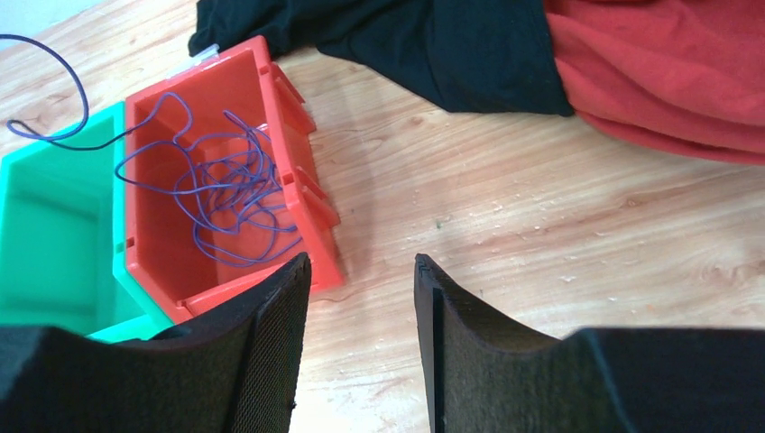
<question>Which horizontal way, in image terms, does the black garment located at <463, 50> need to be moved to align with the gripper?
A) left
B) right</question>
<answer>A</answer>
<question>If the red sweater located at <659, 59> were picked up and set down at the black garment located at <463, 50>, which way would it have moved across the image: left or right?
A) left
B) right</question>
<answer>A</answer>
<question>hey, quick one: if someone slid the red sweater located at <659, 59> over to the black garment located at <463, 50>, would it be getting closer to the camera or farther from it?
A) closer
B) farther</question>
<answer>B</answer>
